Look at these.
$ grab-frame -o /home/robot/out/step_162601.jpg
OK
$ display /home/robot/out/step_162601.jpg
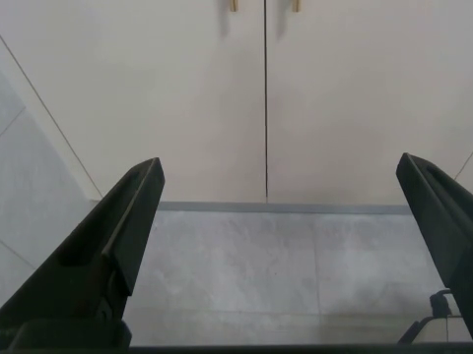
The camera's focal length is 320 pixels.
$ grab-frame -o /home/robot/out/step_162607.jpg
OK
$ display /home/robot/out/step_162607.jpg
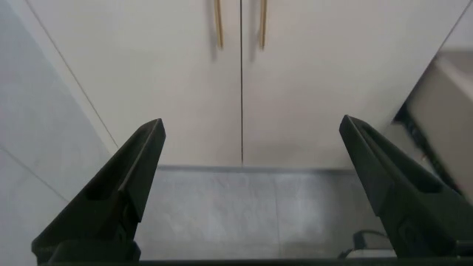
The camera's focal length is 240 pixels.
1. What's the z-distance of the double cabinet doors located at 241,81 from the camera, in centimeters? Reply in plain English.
It's 56 cm away.
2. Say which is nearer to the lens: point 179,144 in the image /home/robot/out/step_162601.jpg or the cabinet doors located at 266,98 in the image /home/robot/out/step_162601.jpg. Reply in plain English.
Closer: the cabinet doors located at 266,98 in the image /home/robot/out/step_162601.jpg
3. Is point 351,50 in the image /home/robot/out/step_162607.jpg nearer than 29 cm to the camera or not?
nope
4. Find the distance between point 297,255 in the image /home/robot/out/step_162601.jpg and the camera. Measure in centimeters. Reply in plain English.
76 cm, roughly.
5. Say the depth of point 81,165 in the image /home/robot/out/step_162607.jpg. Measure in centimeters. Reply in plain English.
About 64 cm from the camera.
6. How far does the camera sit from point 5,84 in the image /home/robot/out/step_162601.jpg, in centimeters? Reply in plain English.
It's 55 cm away.
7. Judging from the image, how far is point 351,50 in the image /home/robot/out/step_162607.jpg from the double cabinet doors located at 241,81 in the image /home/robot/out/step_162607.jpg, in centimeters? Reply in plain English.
Estimated: 24 cm.
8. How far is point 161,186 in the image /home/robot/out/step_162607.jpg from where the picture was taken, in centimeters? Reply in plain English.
86 cm.
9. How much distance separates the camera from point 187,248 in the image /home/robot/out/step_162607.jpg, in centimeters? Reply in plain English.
Around 73 cm.
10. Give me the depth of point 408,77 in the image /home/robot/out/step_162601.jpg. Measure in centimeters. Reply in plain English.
Roughly 49 cm.
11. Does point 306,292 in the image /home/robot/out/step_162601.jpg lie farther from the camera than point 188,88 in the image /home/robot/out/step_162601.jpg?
yep
